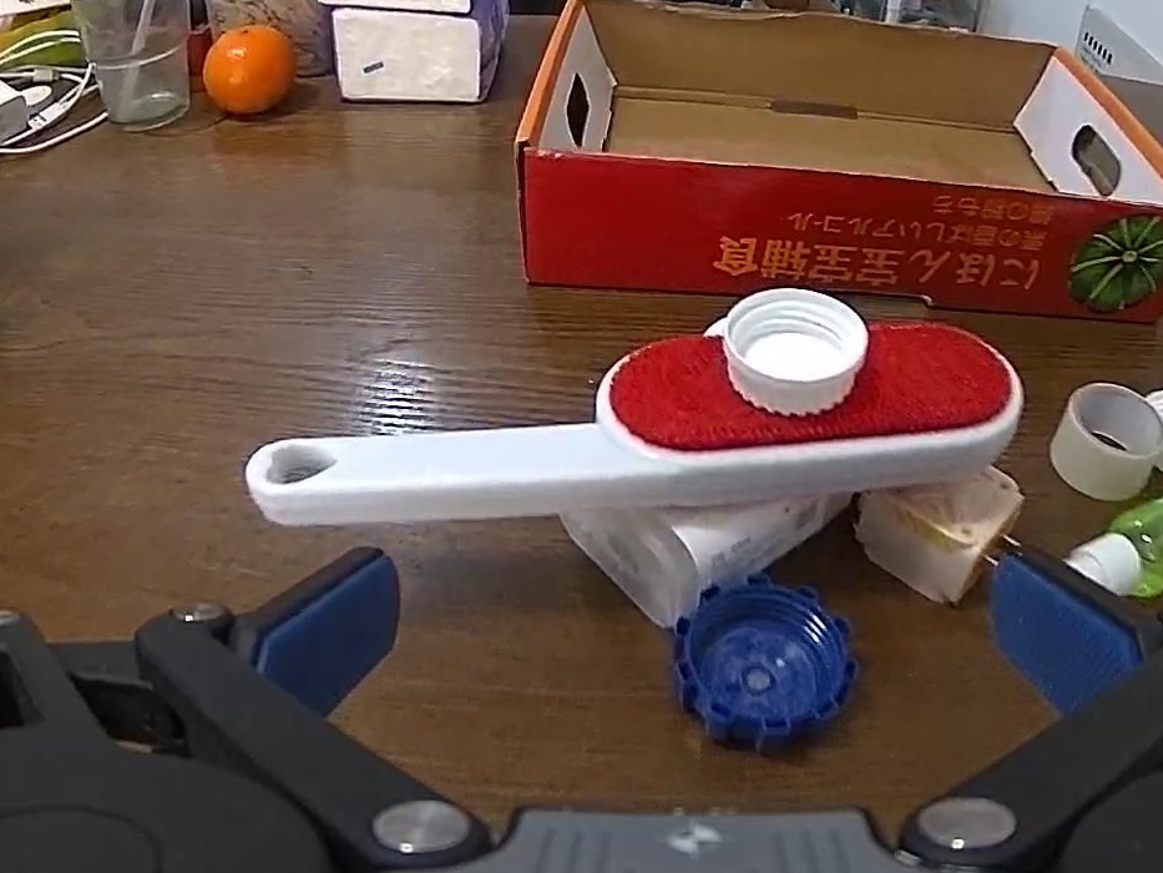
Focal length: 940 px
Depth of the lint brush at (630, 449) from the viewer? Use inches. Depth: 10.2 inches.
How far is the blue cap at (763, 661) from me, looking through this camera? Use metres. The camera is 0.264 metres from the blue cap at (763, 661).
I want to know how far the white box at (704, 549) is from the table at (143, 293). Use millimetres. My estimate is 315 millimetres.
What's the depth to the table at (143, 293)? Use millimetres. I'd estimate 400 millimetres.
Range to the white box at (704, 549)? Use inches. The depth is 10.5 inches.
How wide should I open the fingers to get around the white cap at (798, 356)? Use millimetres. Roughly 43 millimetres.
